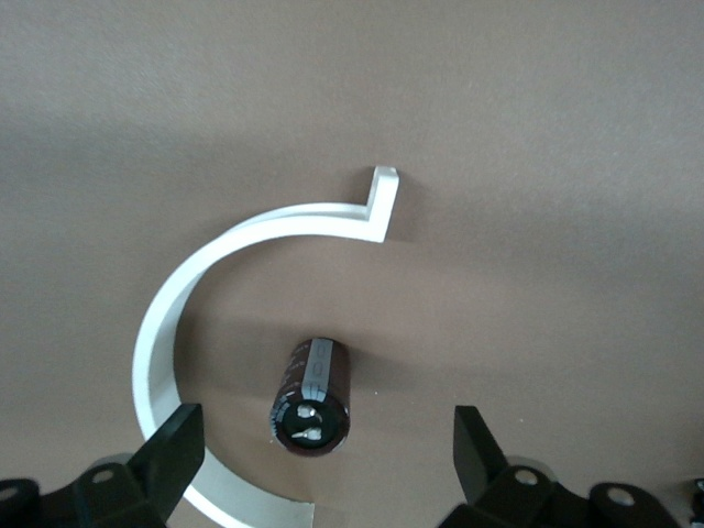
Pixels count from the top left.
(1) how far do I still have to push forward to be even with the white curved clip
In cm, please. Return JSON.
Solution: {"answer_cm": 3.0}
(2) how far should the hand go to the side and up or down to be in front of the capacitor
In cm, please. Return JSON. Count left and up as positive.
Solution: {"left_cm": 0.6, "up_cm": 0.9}
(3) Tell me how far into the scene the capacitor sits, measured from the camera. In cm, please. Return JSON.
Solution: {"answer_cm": 15.3}
